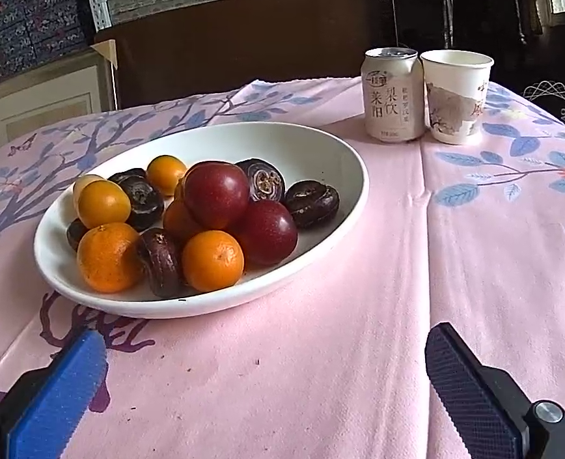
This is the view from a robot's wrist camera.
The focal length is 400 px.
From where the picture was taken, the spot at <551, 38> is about 35 inches away.
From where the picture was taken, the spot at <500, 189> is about 11 inches away.
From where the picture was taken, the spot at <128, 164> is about 15 inches away.
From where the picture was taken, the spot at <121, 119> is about 22 inches away.
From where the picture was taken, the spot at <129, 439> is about 7 inches away.
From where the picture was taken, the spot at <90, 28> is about 46 inches away.
